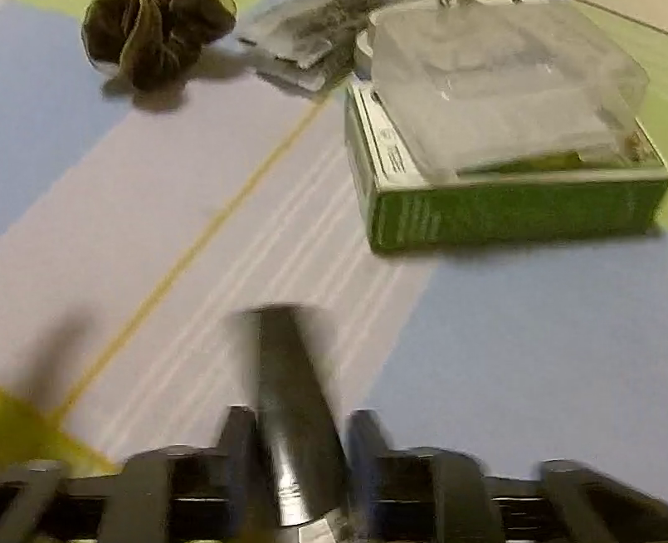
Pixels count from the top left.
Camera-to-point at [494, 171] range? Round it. 20 cm.
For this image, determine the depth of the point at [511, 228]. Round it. 21 cm.
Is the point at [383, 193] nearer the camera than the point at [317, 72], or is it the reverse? The point at [383, 193].
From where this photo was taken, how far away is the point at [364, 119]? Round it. 21 cm.
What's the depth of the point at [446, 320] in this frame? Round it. 20 cm.
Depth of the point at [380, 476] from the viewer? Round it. 10 cm.
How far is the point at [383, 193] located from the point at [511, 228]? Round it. 5 cm.
